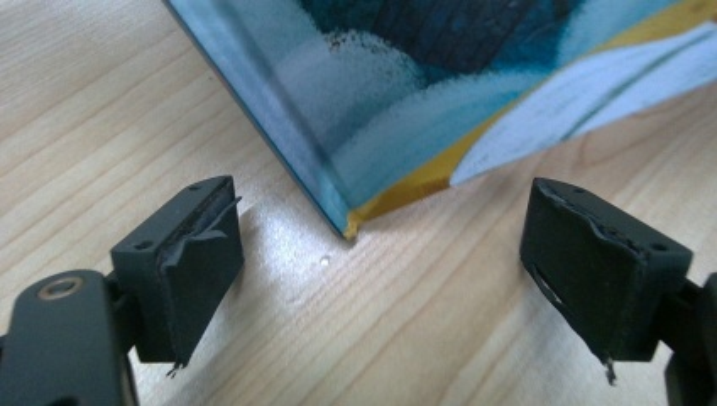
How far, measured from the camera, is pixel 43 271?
0.317 feet

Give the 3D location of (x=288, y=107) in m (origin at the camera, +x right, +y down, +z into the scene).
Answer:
(-0.018, -0.025, 0.095)

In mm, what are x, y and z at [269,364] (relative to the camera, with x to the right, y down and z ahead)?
(-22, 41, 92)

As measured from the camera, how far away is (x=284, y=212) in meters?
0.106

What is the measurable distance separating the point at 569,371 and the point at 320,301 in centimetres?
6.7

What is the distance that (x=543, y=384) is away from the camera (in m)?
0.093

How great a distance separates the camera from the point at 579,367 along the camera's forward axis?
95 millimetres

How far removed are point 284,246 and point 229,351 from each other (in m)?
0.030

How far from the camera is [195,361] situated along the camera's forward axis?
0.298ft

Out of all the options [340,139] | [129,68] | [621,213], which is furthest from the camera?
[129,68]

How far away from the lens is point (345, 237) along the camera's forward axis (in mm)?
103

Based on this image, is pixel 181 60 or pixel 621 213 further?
pixel 181 60

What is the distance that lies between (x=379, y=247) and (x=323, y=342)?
2.9cm

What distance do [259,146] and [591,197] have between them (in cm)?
8.9

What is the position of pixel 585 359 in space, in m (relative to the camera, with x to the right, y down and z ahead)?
(0.060, 0.041, 0.096)

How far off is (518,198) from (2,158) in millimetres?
153

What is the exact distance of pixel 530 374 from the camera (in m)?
0.094

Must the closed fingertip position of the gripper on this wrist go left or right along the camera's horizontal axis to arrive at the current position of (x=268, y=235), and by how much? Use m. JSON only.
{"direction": "left", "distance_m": 0.035}

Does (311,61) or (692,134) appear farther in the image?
(692,134)

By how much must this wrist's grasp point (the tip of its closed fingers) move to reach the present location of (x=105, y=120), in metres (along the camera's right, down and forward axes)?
(-0.089, -0.028, 0.002)

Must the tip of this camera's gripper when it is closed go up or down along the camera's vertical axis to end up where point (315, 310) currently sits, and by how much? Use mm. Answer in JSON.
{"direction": "down", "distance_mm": 27}

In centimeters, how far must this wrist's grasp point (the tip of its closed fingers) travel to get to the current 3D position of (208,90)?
7.1

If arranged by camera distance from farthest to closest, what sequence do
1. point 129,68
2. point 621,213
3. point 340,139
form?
point 129,68 > point 340,139 > point 621,213

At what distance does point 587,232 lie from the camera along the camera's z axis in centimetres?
7.0

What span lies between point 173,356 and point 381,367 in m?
0.050

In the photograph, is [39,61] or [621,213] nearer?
[621,213]

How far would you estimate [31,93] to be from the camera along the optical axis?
115mm
